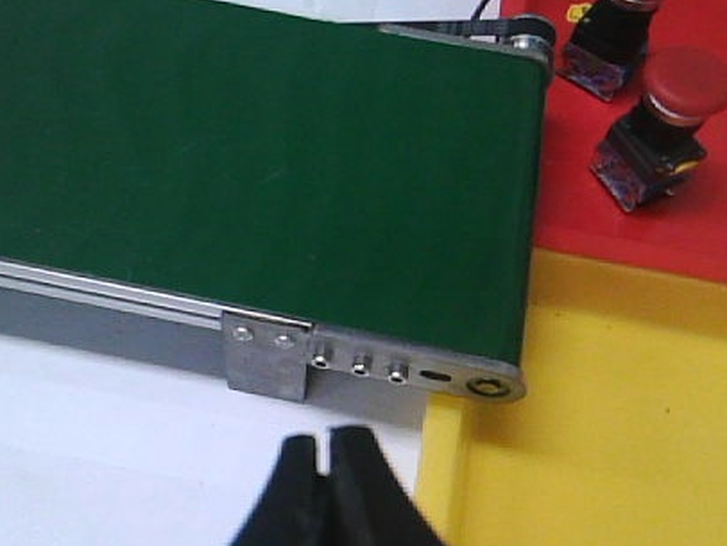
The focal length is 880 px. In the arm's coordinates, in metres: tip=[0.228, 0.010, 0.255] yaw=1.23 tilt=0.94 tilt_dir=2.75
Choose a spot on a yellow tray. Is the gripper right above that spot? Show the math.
Yellow tray: at (681, 505)
Where the gripper would land: below the picture
Gap right in the picture: about 0.155 m
Gap up in the picture: about 0.077 m
Picture right, in the arm's axes = (cos(yaw), sin(yaw)) = (cos(1.23), sin(1.23)) = (0.334, 0.942)
Picture up, in the arm's axes = (-sin(yaw), cos(yaw)) = (-0.942, 0.334)
Move = gap right * picture right + gap up * picture up = 0.155 * (0.334, 0.942) + 0.077 * (-0.942, 0.334) = (-0.021, 0.172) m
New position = tip + move = (0.228, 0.010) + (-0.021, 0.172) = (0.207, 0.182) m
Distance to move = sqrt((-0.021)^2 + 0.172^2) = 0.173 m
Lined up (within 0.02 m)? 0.173 >= 0.02, so no
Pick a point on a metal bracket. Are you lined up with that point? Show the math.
Metal bracket: at (264, 348)
Where the gripper would land: below the picture
Gap right in the picture: about -0.016 m
Gap up in the picture: about 0.119 m
Picture right, in the arm's axes = (cos(yaw), sin(yaw)) = (cos(1.23), sin(1.23)) = (0.334, 0.942)
Picture up, in the arm's axes = (-sin(yaw), cos(yaw)) = (-0.942, 0.334)
Move = gap right * picture right + gap up * picture up = -0.016 * (0.334, 0.942) + 0.119 * (-0.942, 0.334) = (-0.117, 0.025) m
New position = tip + move = (0.228, 0.010) + (-0.117, 0.025) = (0.111, 0.035) m
Distance to move = sqrt((-0.117)^2 + 0.025^2) = 0.120 m
Lined up (within 0.02 m)? 0.120 >= 0.02, so no
